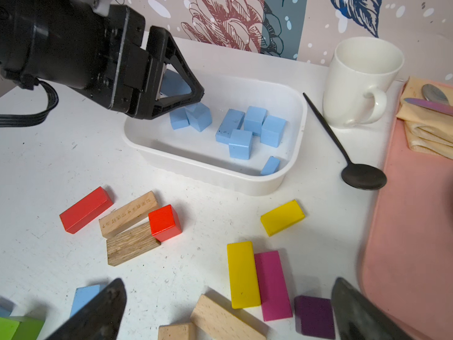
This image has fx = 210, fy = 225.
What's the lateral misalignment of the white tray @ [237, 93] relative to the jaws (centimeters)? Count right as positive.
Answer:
1
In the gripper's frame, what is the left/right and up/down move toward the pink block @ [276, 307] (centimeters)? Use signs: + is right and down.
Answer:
[5, 12]
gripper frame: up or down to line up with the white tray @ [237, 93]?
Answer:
up
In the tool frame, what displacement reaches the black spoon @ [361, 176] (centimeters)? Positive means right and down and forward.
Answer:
[17, 4, 18]
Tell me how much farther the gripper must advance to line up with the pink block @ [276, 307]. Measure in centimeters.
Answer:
7
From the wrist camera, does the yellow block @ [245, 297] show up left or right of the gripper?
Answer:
right
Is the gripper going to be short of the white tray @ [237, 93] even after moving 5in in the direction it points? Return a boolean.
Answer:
true
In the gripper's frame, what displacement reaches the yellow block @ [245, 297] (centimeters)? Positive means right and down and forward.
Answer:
[2, 11, 7]
